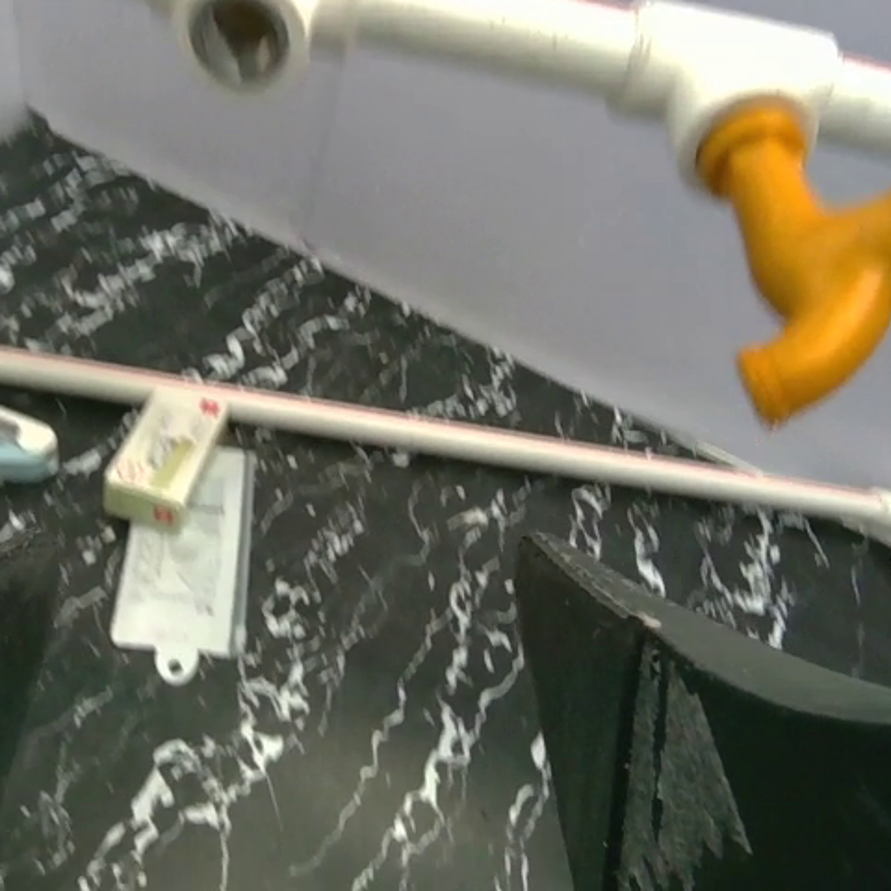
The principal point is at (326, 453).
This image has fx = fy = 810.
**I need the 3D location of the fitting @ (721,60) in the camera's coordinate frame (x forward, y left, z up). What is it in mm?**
(237, -117, 117)

